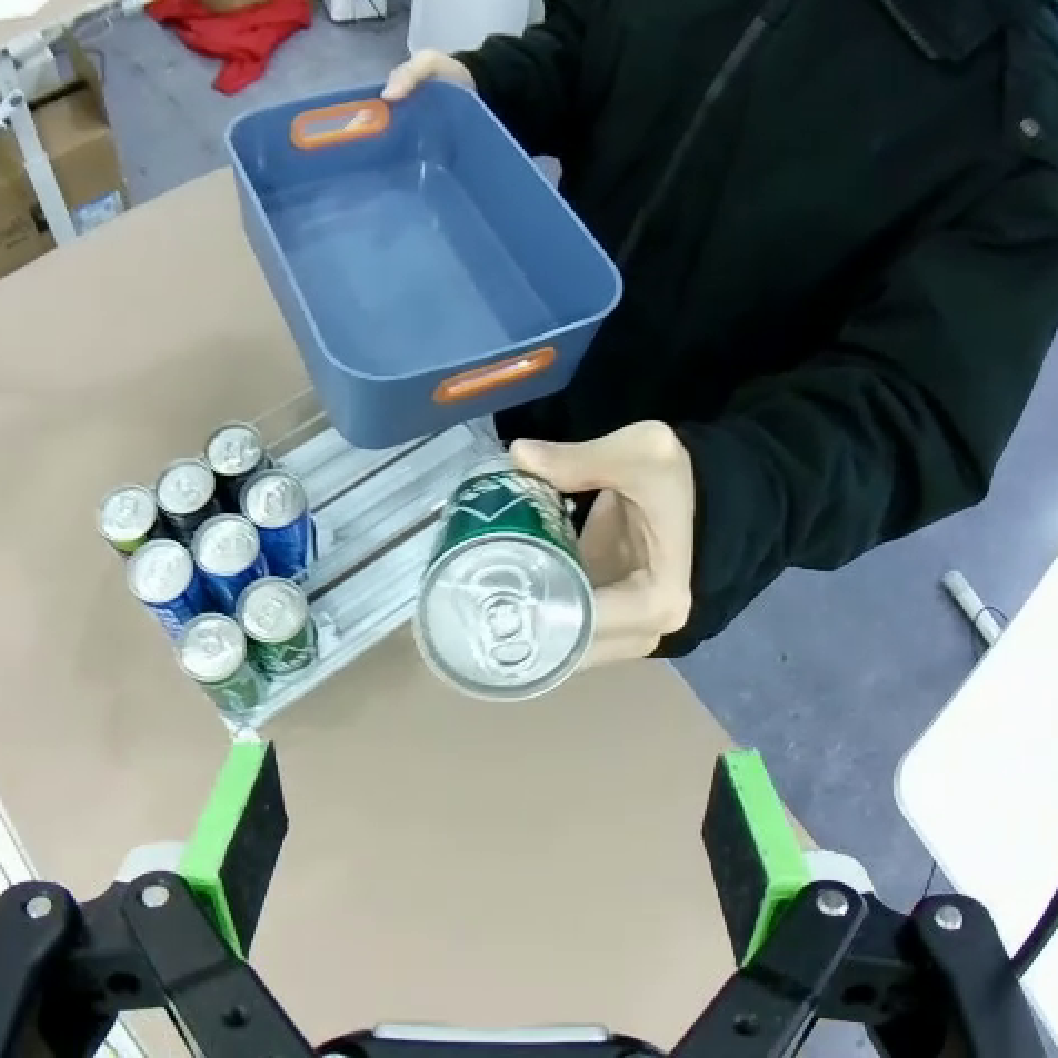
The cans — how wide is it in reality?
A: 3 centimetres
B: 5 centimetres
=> B: 5 centimetres
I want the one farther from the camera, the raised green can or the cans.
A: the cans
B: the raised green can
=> A: the cans
